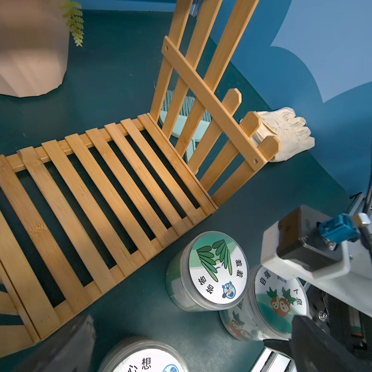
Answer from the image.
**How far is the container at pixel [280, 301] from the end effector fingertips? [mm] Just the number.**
182

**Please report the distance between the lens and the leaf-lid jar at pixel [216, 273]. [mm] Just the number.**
231

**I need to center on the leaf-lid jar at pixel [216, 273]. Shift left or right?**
right

